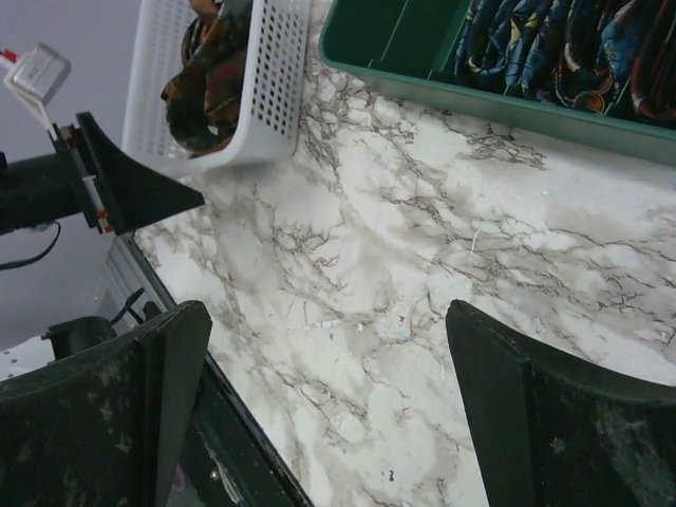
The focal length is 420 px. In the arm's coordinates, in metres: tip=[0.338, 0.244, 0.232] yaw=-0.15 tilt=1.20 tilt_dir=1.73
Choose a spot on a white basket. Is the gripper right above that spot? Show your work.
White basket: at (266, 134)
Where the gripper would land: (508, 328)
Offset right in the picture: about -0.198 m
Offset up in the picture: about 0.202 m
Picture right, in the arm's axes = (cos(yaw), sin(yaw)) = (cos(-0.15), sin(-0.15)) = (0.989, -0.149)
Picture up, in the arm's axes = (-sin(yaw), cos(yaw)) = (0.149, 0.989)
Move = offset right * picture right + offset up * picture up = -0.198 * (0.989, -0.149) + 0.202 * (0.149, 0.989) = (-0.166, 0.229) m
Goal = tip + move = (0.338, 0.244) + (-0.166, 0.229) = (0.172, 0.473) m
Distance to move = sqrt((-0.166)^2 + 0.229^2) = 0.283 m
Lined up (within 0.02 m)? 0.283 >= 0.02, so no
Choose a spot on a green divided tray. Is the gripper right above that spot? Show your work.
Green divided tray: at (395, 44)
Where the gripper would land: (508, 328)
Offset right in the picture: about -0.044 m
Offset up in the picture: about 0.227 m
Picture right, in the arm's axes = (cos(yaw), sin(yaw)) = (cos(-0.15), sin(-0.15)) = (0.989, -0.149)
Picture up, in the arm's axes = (-sin(yaw), cos(yaw)) = (0.149, 0.989)
Move = offset right * picture right + offset up * picture up = -0.044 * (0.989, -0.149) + 0.227 * (0.149, 0.989) = (-0.010, 0.231) m
Goal = tip + move = (0.338, 0.244) + (-0.010, 0.231) = (0.328, 0.475) m
Distance to move = sqrt((-0.010)^2 + 0.231^2) = 0.231 m
Lined up (within 0.02 m)? 0.231 >= 0.02, so no
